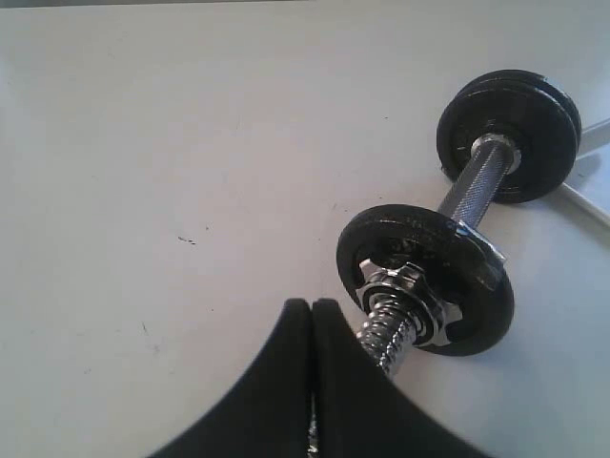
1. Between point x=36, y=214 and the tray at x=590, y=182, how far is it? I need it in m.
0.417 m
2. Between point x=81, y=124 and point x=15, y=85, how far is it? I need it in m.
0.117 m
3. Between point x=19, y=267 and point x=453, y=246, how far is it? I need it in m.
0.260 m
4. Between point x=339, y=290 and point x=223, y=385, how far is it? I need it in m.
0.088 m
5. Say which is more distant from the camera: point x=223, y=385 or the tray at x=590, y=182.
The tray at x=590, y=182
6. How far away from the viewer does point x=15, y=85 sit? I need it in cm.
48.1 cm
